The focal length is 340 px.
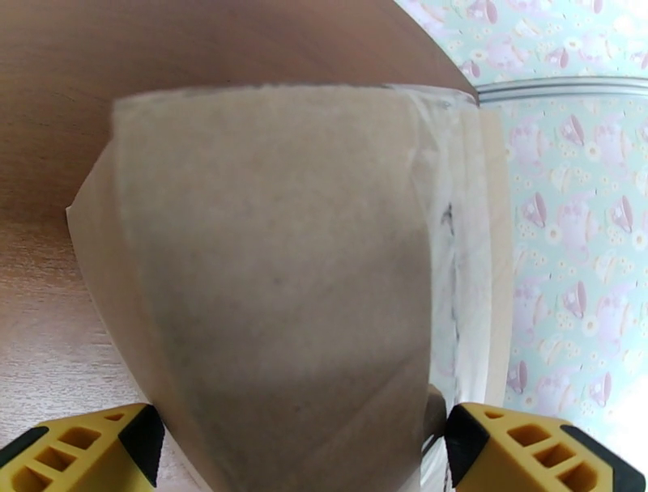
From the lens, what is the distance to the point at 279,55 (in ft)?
0.77

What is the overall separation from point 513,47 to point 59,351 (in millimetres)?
709

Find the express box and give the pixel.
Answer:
[275, 267]

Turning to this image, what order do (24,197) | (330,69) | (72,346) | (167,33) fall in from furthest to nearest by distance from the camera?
(330,69) > (167,33) > (72,346) > (24,197)

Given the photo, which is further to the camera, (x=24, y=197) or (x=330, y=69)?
(x=330, y=69)

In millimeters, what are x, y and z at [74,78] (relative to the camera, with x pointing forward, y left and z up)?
(137, 132, 101)

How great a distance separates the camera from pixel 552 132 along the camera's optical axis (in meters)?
0.50

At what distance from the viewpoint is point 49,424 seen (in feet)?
0.21

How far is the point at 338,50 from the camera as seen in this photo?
27.8 centimetres

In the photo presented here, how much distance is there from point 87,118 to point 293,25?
0.19 metres

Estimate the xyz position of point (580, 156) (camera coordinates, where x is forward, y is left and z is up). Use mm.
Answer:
(460, -524, 188)

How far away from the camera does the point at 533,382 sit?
0.51 metres

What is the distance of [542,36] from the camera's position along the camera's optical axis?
1.169 feet

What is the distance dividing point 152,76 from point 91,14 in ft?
0.22

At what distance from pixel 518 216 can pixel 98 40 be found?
68.6 cm

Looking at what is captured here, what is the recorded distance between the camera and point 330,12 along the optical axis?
26.8 cm

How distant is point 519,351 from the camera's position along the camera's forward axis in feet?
1.77

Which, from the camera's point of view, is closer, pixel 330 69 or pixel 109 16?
pixel 109 16
